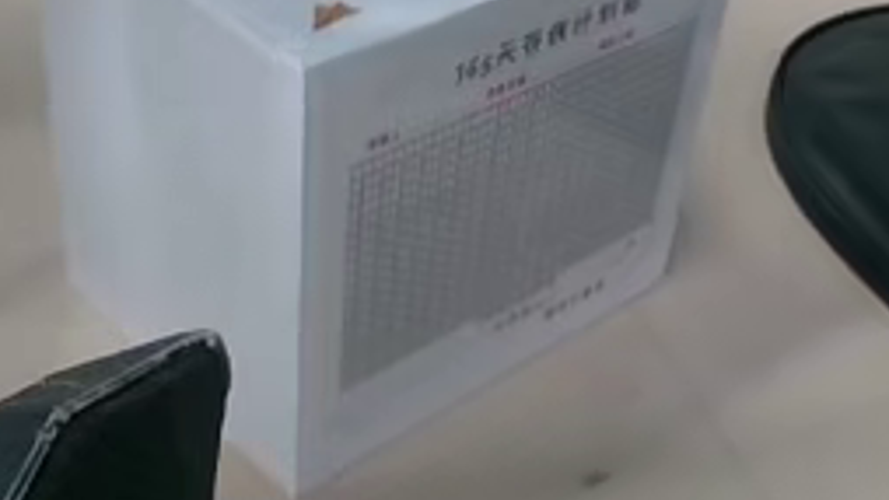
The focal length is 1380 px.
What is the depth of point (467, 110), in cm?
35.0
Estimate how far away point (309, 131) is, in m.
0.312
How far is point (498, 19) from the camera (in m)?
0.340
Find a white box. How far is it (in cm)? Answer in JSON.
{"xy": [369, 103], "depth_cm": 32.1}
